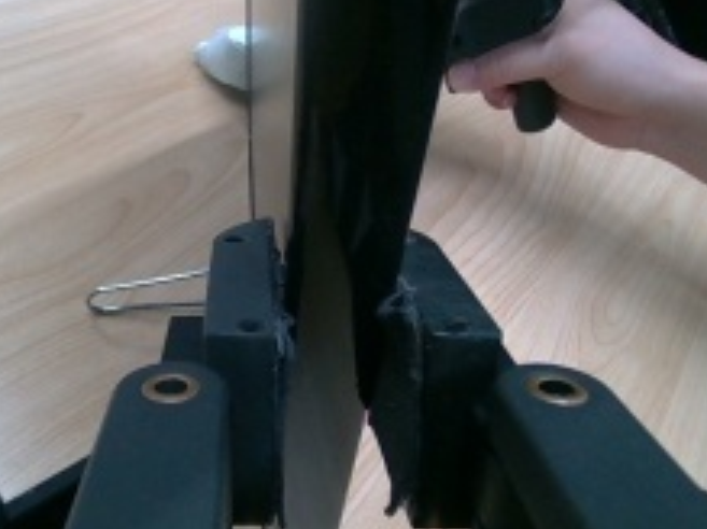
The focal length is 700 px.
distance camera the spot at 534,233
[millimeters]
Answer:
454 mm
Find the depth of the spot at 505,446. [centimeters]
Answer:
7.5 cm
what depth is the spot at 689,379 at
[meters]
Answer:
0.420 m
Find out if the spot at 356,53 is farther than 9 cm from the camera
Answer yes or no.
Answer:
no
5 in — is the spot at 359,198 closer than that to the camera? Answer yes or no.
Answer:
yes
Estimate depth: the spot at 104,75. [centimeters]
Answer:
38.6 cm
